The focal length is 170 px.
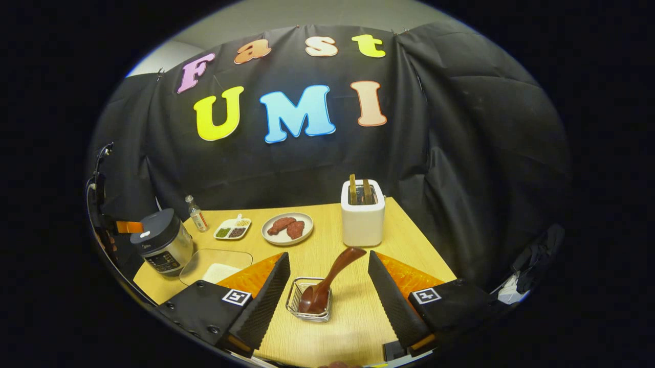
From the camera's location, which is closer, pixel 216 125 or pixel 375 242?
pixel 375 242

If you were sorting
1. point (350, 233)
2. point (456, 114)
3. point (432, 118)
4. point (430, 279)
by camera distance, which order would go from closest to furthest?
1. point (430, 279)
2. point (350, 233)
3. point (456, 114)
4. point (432, 118)

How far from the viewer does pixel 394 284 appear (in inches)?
3.21

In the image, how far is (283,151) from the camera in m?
0.790

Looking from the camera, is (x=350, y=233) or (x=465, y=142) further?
(x=465, y=142)

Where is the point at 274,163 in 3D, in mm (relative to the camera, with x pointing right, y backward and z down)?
(-289, -805, -137)

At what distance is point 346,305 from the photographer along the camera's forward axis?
10.52 inches

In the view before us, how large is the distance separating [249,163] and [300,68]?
2.161 ft

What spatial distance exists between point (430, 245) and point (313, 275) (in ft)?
1.146

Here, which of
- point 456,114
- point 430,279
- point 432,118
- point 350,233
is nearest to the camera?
point 430,279

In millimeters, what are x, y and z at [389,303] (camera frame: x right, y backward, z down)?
(39, -76, 86)

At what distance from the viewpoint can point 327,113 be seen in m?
0.755

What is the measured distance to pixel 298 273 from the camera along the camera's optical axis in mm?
385

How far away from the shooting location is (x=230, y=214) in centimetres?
76.1

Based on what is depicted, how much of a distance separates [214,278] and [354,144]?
0.891 metres

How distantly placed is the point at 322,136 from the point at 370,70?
0.558 metres

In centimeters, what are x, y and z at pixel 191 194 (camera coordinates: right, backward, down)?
(-92.1, -79.8, 5.8)

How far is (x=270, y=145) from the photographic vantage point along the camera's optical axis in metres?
0.772

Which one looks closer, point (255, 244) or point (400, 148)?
point (255, 244)

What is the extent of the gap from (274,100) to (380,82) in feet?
1.990

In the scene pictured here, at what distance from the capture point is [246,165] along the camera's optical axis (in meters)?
0.791

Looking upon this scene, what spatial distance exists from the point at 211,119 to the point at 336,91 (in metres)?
0.712

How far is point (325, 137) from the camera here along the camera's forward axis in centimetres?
79.3
